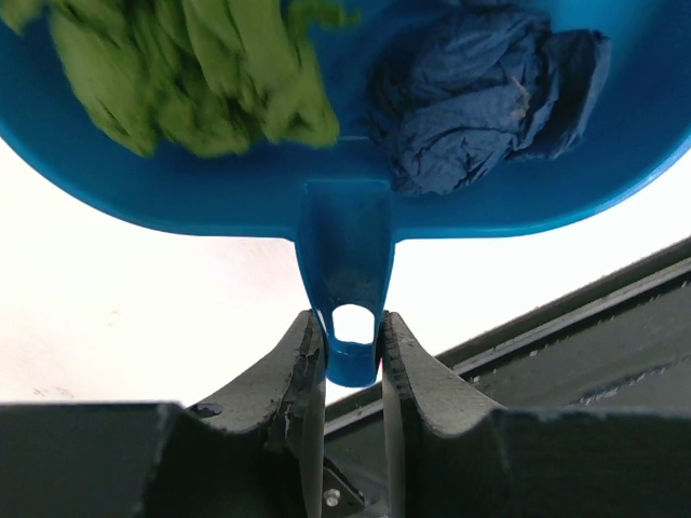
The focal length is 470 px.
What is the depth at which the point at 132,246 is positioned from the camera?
28.9 cm

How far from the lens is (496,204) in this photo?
0.106 m

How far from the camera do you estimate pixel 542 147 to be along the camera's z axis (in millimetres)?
107

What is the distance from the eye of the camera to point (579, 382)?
1.097ft

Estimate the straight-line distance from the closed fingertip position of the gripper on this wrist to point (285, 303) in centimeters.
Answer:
16.3

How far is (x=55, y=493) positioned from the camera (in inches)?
1.18

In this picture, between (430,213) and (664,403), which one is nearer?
(430,213)

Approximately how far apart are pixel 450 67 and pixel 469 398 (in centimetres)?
7.0

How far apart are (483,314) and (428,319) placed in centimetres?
3.6

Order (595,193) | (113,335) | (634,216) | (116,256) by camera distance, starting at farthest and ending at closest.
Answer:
(113,335) > (116,256) > (634,216) > (595,193)

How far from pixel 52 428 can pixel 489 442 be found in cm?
3.0

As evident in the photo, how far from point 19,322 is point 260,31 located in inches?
12.59

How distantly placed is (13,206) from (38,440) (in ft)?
0.991

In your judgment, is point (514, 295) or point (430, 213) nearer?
point (430, 213)

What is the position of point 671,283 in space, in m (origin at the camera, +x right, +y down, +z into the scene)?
(0.216, 0.016, 0.298)

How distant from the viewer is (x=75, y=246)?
0.951 ft

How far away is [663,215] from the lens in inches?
10.52

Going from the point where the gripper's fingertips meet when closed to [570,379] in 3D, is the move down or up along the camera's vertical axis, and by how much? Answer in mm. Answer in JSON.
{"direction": "down", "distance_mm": 66}

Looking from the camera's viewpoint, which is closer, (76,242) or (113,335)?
(76,242)

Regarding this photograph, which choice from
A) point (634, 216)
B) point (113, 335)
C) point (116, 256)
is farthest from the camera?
point (113, 335)

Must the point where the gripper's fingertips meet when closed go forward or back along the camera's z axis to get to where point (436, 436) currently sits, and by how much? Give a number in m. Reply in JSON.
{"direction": "back", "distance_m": 0.109}

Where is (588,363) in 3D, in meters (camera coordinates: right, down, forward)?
(0.176, 0.076, 0.327)

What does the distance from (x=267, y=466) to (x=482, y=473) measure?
0.076 feet

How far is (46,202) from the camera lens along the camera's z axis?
0.276 m

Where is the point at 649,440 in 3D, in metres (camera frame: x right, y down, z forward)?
(0.021, 0.012, 0.030)

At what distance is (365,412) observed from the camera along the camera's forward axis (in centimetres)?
35.4

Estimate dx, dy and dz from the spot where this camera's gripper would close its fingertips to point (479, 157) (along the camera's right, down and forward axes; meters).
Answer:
(0.025, -0.046, -0.043)
